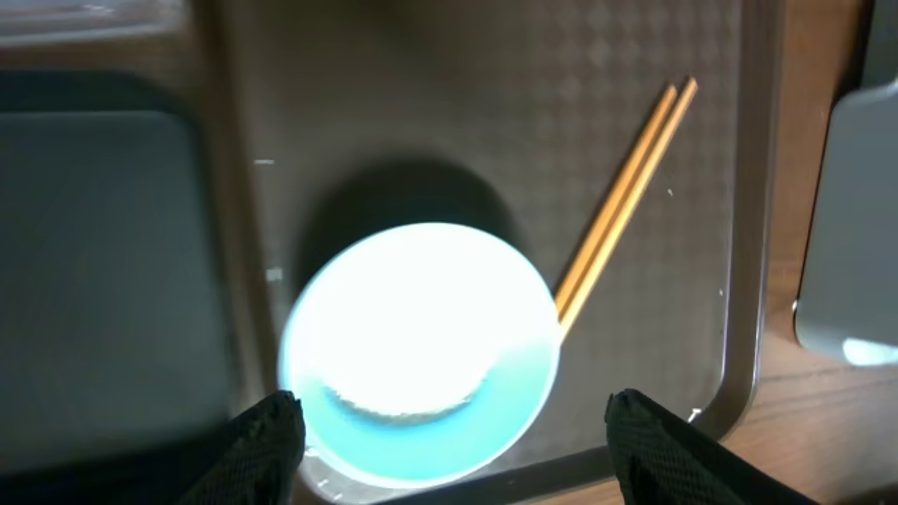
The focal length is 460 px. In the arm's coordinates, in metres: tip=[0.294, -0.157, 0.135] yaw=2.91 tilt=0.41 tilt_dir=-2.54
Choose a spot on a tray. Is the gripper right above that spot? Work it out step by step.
Tray: pixel (507, 86)
Where the gripper would land: (374, 280)
Error right in the image: about 0.069 m
Error up in the image: about 0.096 m
Image right, in the arm's axes = (cos(yaw), sin(yaw)) = (cos(2.91), sin(2.91)) = (-0.973, 0.230)
Image up, in the arm's axes = (-sin(yaw), cos(yaw)) = (-0.230, -0.973)
Move = error right * image right + error up * image up = 0.069 * (-0.973, 0.230) + 0.096 * (-0.230, -0.973) = (-0.089, -0.078) m
Goal = tip + move = (0.294, -0.157) + (-0.089, -0.078) = (0.205, -0.235) m
Length of the move = sqrt((-0.089)^2 + (-0.078)^2) = 0.118 m
Lined up (within 0.02 m)? 0.118 >= 0.02, so no
